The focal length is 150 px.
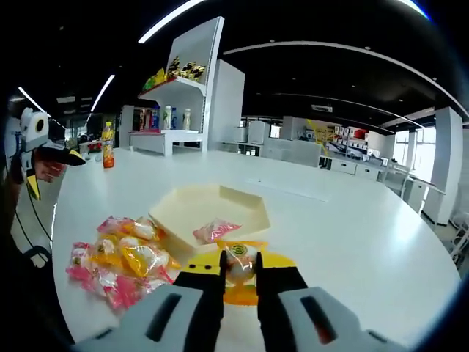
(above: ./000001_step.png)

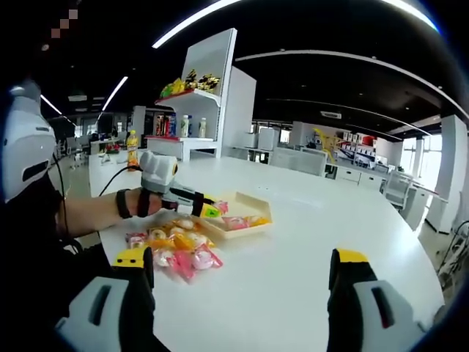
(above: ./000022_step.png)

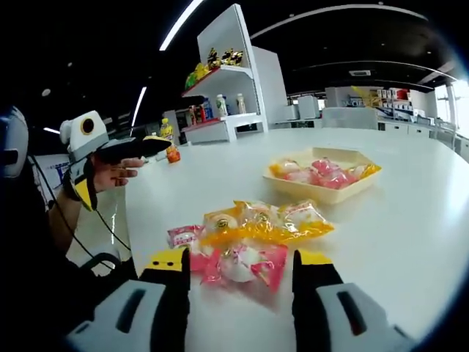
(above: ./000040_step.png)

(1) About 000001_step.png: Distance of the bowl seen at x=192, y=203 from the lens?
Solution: 12.8 inches
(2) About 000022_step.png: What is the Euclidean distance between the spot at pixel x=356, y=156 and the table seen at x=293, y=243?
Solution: 282.1 inches
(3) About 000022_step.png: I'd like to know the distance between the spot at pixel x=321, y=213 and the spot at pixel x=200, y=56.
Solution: 68.7 inches
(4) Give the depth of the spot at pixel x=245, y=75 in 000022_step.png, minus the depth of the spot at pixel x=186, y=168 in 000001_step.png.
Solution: 97.2 inches
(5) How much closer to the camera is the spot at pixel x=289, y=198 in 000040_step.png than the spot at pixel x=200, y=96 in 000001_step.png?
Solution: 33.3 inches
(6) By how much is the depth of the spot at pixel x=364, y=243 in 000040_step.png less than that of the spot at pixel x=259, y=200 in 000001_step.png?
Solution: 8.3 inches
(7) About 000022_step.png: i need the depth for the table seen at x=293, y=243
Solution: 12.1 inches
